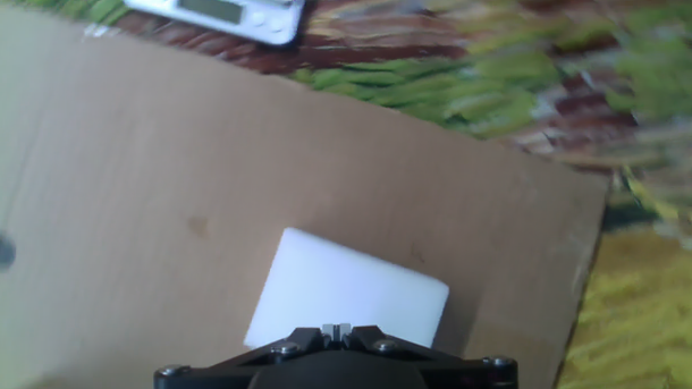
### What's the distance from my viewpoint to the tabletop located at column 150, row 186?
Around 0.317 metres.

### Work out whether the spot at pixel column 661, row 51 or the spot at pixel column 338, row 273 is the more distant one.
The spot at pixel column 661, row 51.

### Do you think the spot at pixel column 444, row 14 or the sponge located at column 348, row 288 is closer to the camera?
The sponge located at column 348, row 288.

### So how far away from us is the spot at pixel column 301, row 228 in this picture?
Around 0.318 metres.

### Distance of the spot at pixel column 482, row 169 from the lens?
Around 0.323 metres.

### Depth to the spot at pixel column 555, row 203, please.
Around 0.324 metres.

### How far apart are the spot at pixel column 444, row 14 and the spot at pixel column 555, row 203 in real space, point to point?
Around 0.140 metres.

